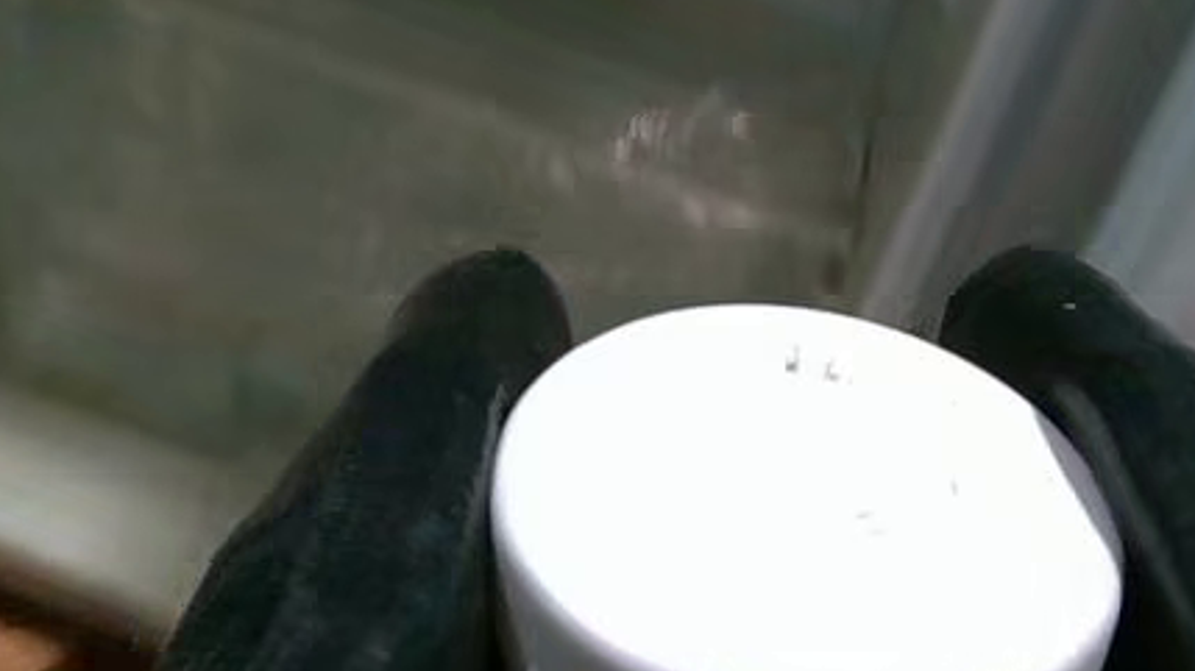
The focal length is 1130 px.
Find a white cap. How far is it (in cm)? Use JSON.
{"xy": [814, 563], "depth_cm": 6.2}
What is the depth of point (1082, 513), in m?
0.07
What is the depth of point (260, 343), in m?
0.50
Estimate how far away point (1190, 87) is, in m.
0.23
